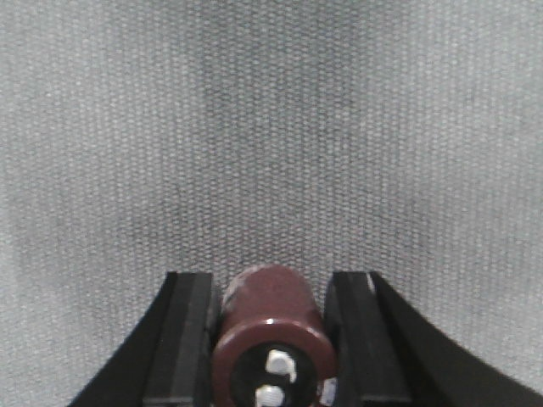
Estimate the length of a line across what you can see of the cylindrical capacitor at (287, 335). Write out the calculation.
Physical size ≈ 2.3 cm
Opposite edges: (220, 335), (325, 335)
Size in the image = 325 - 220 = 105 px
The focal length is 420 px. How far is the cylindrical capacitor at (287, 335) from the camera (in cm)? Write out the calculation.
Distance = focal length * physical size / size in the image = 420 * 2.3 / 105 = 9.2 cm
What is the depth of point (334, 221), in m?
0.140
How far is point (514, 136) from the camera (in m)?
0.134
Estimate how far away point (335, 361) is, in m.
0.092
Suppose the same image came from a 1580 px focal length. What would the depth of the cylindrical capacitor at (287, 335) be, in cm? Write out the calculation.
Distance = focal length * physical size / size in the image = 1580 * 2.3 / 105 = 34.6 cm
